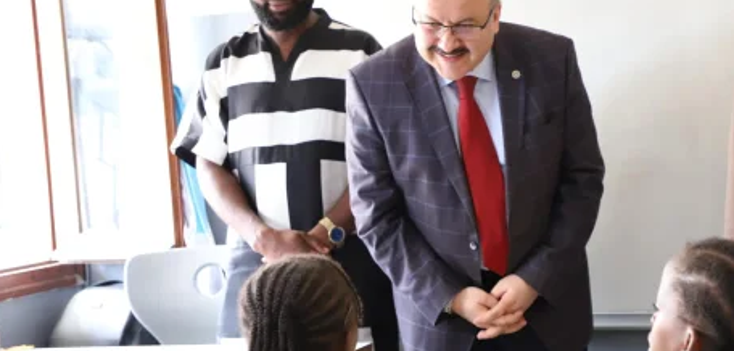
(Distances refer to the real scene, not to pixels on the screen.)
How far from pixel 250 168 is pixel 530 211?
755 mm

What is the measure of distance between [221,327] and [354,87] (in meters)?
0.77

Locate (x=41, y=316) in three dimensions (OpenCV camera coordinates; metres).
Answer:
(-1.09, 0.47, 3.59)

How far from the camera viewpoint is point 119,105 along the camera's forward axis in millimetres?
3594

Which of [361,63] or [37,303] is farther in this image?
[37,303]

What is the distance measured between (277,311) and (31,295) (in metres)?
2.46

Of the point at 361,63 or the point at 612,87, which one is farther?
the point at 612,87

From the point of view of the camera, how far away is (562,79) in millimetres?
1968

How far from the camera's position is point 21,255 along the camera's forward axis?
370 cm

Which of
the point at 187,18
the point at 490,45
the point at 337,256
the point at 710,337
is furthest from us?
the point at 187,18

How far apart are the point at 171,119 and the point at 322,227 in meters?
1.28

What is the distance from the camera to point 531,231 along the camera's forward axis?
76.4 inches

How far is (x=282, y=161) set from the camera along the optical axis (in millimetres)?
2352

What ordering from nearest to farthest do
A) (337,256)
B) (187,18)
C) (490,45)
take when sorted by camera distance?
(490,45) < (337,256) < (187,18)

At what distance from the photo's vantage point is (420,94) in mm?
1965

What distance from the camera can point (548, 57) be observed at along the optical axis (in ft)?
6.44

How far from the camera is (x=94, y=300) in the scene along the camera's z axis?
355 centimetres

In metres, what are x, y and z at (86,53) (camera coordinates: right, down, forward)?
(-0.95, -0.42, 3.63)

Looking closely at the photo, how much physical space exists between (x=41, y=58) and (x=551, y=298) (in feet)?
7.79

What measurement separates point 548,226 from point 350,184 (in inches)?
16.7

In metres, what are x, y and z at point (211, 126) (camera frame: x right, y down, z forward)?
(-0.37, -0.12, 2.49)

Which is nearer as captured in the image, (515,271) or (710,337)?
(710,337)

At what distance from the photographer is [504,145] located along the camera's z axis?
1.92 meters
